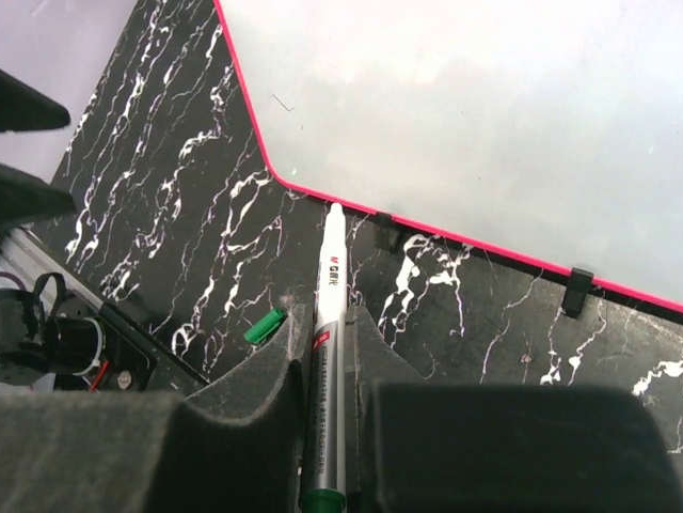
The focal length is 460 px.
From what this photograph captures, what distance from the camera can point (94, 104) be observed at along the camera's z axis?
0.68m

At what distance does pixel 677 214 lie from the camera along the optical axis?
0.762 feet

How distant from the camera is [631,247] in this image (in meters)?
0.26

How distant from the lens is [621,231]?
25.7cm

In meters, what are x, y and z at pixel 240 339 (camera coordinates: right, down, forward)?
(-0.098, 0.081, 0.452)

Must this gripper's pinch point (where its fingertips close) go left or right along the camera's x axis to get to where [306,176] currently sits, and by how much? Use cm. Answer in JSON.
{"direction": "left", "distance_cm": 2.7}

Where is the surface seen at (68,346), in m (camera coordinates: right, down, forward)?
(-0.290, 0.096, 0.497)

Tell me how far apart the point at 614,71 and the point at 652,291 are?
13.5cm

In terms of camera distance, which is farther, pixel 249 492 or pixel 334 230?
pixel 334 230

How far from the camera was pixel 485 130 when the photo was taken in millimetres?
274

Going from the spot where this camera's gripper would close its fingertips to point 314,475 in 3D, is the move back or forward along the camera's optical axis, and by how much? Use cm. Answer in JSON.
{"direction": "back", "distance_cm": 5.9}

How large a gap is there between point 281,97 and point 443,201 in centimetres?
15.3

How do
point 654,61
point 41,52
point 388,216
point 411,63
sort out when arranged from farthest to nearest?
point 41,52 > point 388,216 > point 411,63 > point 654,61

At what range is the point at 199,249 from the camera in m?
0.51

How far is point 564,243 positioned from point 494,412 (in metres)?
0.28

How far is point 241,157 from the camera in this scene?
1.663ft

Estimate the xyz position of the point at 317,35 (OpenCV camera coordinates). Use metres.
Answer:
(-0.016, -0.146, 0.308)

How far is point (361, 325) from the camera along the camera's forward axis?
4.72 inches

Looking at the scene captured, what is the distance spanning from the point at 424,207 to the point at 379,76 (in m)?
0.10

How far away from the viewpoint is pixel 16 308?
447 millimetres

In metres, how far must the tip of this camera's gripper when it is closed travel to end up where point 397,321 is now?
0.24

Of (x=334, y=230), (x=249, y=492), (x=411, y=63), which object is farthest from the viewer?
(x=411, y=63)

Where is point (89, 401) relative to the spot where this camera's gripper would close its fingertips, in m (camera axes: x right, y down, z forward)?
(-0.015, -0.009, -0.115)

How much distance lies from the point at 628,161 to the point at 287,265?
11.68 inches

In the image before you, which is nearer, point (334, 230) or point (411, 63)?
point (334, 230)

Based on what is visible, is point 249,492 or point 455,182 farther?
point 455,182
